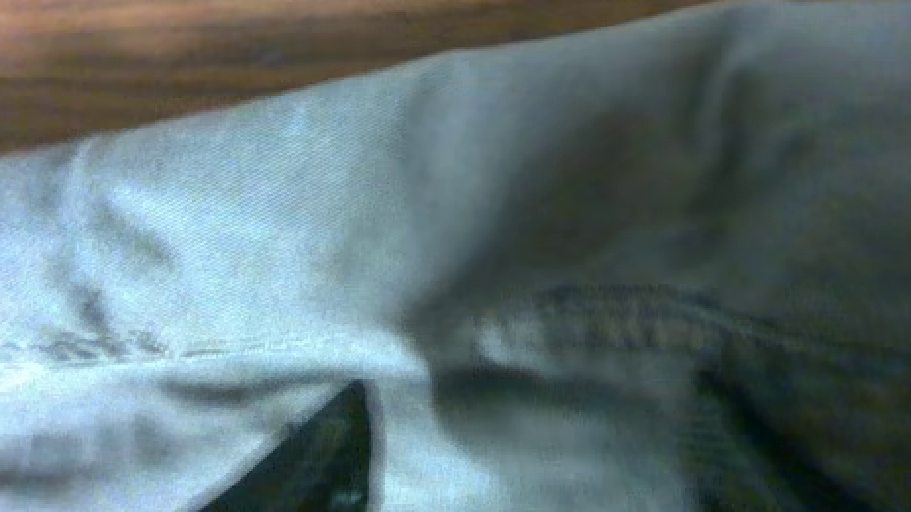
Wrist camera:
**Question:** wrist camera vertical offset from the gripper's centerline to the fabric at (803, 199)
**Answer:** 1.3 in up.

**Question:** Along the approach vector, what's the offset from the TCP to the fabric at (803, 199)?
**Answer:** 0.3 in in the pointing direction.

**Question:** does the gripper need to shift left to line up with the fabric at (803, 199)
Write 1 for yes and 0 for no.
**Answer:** 0

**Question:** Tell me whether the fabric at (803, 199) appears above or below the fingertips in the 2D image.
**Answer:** In the 2D image, the fabric at (803, 199) is above the fingertips.

